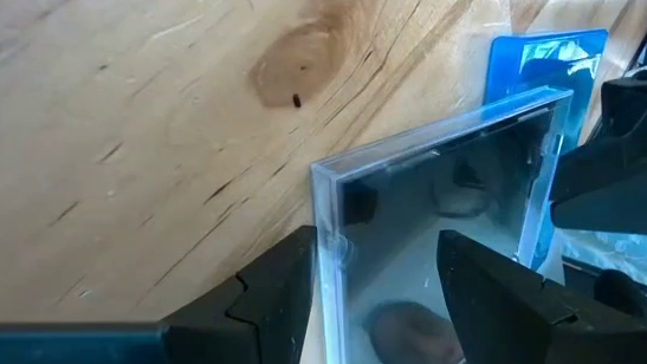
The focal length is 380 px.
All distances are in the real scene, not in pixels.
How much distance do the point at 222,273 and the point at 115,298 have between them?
0.080 ft

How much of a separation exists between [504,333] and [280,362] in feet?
0.14

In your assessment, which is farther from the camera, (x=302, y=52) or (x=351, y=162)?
(x=351, y=162)

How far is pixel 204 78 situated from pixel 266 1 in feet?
0.07

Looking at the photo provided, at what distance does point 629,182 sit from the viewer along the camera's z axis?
0.467ft

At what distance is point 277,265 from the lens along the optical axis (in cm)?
8.0

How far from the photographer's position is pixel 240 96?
83 mm

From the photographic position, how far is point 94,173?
69mm

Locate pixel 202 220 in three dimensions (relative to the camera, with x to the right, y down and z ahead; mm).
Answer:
(-27, 9, 87)

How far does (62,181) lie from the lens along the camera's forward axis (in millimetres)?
66

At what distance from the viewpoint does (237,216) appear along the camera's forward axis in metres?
0.09

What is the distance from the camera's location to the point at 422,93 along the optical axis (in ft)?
0.43

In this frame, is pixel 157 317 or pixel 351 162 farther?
pixel 351 162

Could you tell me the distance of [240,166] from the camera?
0.09 metres

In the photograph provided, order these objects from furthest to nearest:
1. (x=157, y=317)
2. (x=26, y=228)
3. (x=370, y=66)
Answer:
(x=370, y=66) → (x=157, y=317) → (x=26, y=228)

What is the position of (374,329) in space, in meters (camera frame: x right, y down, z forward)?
(0.019, 0.055, 0.141)

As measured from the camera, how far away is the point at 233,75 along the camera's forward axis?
81mm

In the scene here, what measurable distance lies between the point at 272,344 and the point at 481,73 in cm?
14.1

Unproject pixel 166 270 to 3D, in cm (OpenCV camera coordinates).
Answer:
(-3.4, 1.9, 8.5)

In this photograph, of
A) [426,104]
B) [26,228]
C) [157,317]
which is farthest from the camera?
[426,104]

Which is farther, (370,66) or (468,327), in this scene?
(370,66)

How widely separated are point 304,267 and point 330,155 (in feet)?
0.12
